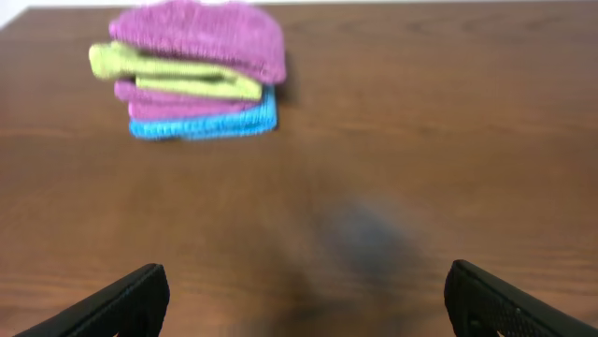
Q1. I need to know whether the purple cloth at <227, 34> is less than 5in from the hand's fingertips.
A1. No.

